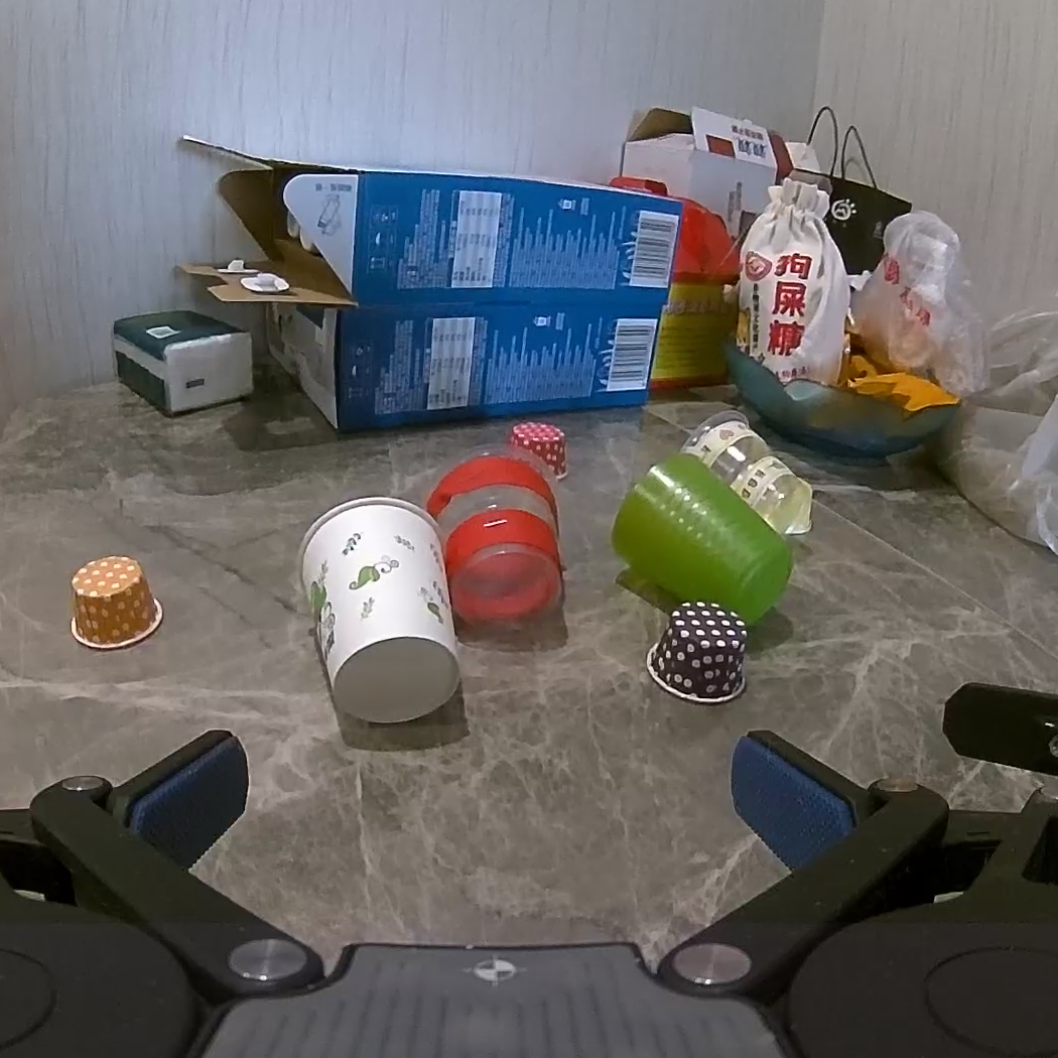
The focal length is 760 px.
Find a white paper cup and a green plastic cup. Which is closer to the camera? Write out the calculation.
White paper cup: pixel (373, 557), depth ≈ 30.7 cm
Green plastic cup: pixel (680, 530), depth ≈ 37.4 cm
Compare the depths: 30.7 < 37.4
Closer to the camera: white paper cup
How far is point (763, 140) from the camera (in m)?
0.805
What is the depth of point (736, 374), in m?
0.645
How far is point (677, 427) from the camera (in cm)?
65.3
